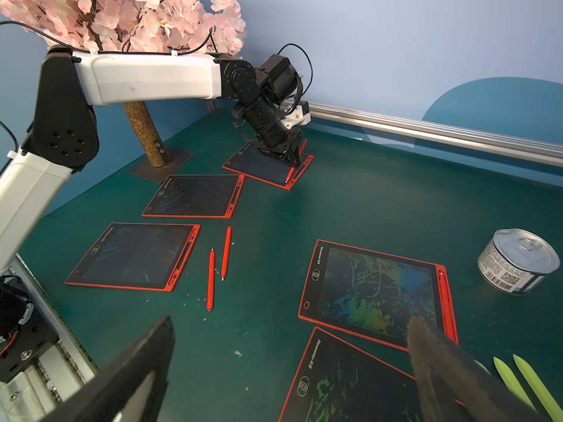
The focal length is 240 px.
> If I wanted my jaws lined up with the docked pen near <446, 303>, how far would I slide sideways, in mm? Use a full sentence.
To be in line with the docked pen near <446, 303>, the fingertips should slide 253 millimetres right.
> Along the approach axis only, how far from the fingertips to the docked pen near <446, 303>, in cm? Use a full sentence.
To be level with the docked pen near <446, 303>, the gripper must still advance 20.5 centimetres.
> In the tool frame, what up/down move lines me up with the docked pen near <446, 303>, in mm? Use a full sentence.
In the tool frame, the vertical correction needed to align with the docked pen near <446, 303> is 220 millimetres down.
